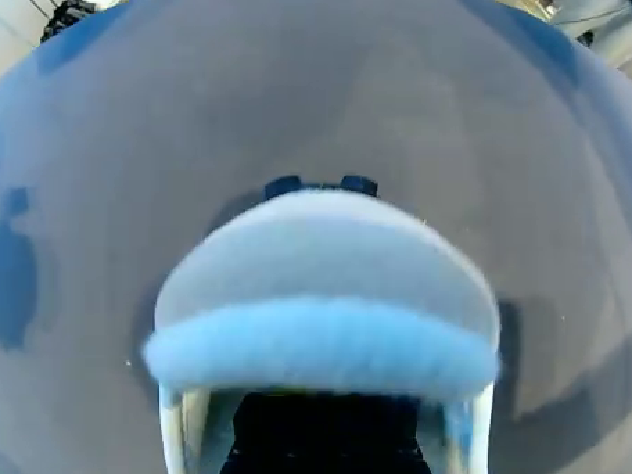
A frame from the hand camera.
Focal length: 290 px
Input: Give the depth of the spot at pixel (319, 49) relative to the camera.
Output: About 15 centimetres
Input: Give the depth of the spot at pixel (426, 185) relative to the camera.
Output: About 14 centimetres
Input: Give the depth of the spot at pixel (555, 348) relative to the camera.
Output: About 13 centimetres
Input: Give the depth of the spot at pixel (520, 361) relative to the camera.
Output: About 13 centimetres
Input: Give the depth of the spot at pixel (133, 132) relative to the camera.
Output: About 15 centimetres
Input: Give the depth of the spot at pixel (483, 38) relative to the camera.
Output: About 16 centimetres
